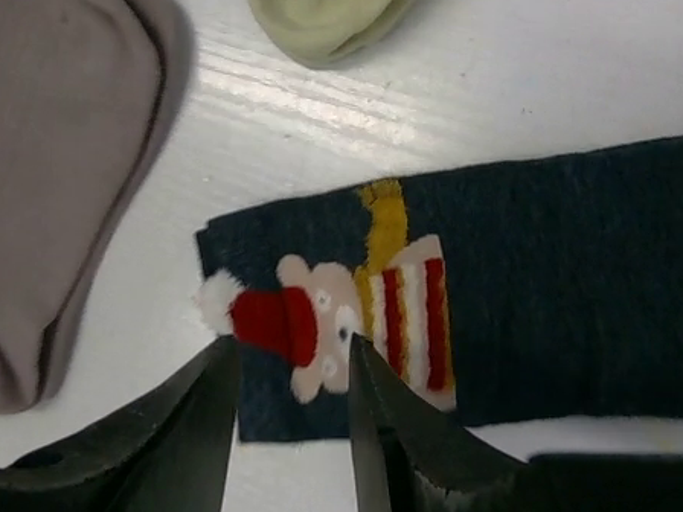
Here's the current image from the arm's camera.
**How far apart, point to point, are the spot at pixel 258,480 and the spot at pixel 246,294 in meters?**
0.078 m.

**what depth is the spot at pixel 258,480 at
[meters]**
0.222 m.

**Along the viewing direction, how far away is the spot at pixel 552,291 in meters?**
0.176 m.

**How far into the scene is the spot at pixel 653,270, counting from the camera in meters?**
0.169 m.

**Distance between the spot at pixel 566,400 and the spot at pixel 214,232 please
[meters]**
0.120 m.

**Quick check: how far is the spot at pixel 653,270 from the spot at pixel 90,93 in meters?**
0.189 m.

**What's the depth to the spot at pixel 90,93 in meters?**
0.208 m.

